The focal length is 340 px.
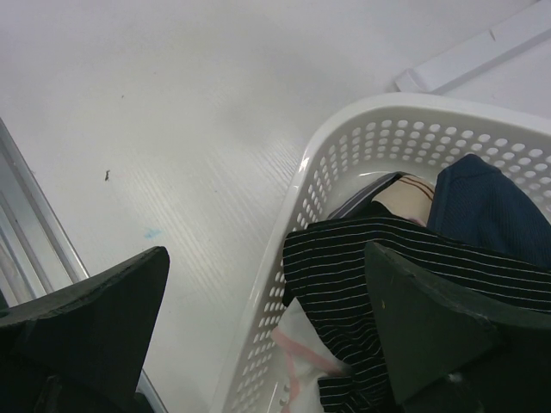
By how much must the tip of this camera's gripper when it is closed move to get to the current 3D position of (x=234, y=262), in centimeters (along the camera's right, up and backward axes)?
(-3.6, -3.2, -17.8)

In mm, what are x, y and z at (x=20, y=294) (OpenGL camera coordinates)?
(-271, -90, -354)

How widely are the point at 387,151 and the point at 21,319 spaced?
27.5cm

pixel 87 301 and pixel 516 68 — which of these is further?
pixel 516 68

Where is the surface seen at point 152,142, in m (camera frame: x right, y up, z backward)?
(-0.134, 0.072, -0.366)

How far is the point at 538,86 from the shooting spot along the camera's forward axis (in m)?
0.314

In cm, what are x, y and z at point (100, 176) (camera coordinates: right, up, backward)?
(-19.3, 3.5, -36.8)

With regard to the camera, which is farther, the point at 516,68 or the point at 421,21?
the point at 421,21

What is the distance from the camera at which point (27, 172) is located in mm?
384

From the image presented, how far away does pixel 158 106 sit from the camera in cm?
37.4

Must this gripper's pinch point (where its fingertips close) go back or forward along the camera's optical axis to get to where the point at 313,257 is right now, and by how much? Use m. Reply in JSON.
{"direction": "forward", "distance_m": 0.058}

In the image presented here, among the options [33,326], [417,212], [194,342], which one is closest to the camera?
[33,326]

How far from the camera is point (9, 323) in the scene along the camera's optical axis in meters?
0.066

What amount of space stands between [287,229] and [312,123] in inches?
5.73

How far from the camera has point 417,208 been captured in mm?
230

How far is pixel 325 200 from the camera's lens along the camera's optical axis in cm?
30.2

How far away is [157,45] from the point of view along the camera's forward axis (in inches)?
15.37

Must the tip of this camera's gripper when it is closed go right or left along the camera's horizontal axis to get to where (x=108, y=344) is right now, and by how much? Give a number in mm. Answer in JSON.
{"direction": "left", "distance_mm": 43}

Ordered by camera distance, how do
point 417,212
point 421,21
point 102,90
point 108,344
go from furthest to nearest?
1. point 102,90
2. point 421,21
3. point 417,212
4. point 108,344

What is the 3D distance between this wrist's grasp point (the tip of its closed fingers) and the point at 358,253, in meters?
0.077

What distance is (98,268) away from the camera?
13.68 inches

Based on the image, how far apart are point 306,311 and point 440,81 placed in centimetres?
24.8

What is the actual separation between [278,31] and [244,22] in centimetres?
4.2

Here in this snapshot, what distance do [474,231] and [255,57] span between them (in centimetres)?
27.8

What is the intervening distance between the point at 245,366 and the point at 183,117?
257mm

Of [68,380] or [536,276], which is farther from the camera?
[536,276]

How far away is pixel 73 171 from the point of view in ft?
1.229
